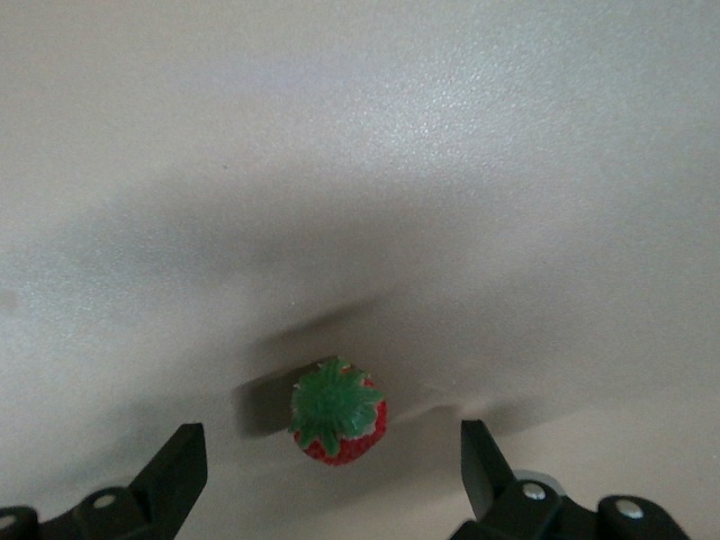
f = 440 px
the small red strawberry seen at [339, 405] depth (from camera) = 13.6 centimetres
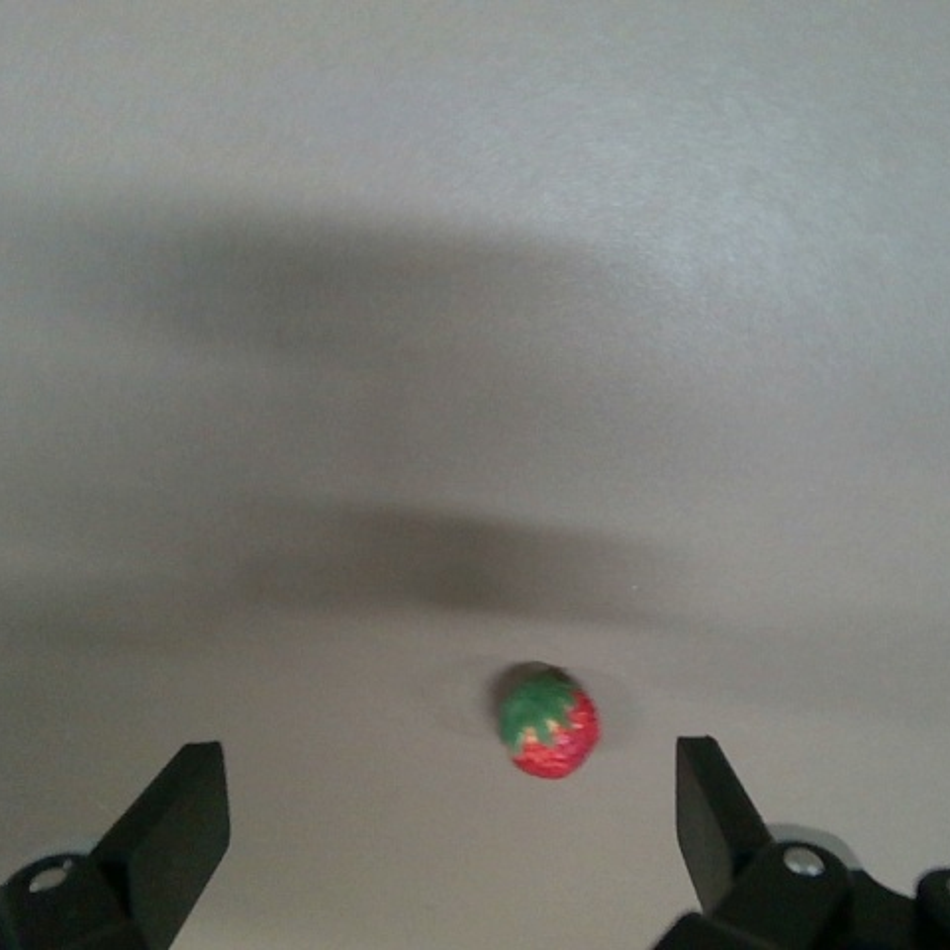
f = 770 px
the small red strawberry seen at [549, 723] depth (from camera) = 23.5 centimetres
